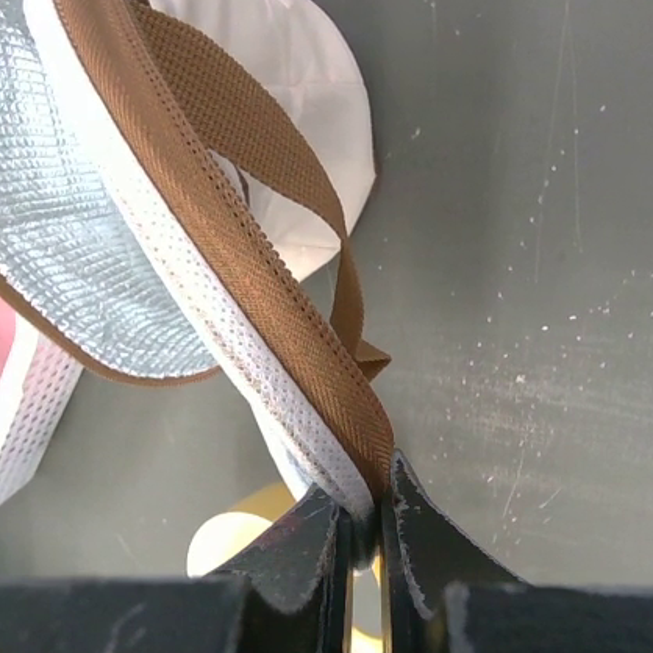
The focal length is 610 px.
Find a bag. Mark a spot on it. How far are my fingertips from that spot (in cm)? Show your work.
Where the fingertips would meet: at (371, 458), depth ≈ 14.9 cm
Bag: at (7, 105), depth ≈ 14.6 cm
Ahead = object depth - fingertip depth = 14.6 - 14.9 = -0.3 cm
Right of the fingertips ≈ -8.8 cm
Down from the fingertips ≈ -8.5 cm
Total distance = √(ahead² + right² + down²) = √((-0.3)² + (-8.8)² + (-8.5)²) = 12.2 cm
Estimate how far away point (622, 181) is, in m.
0.309
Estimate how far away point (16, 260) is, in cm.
15.2
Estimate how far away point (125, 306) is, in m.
0.165
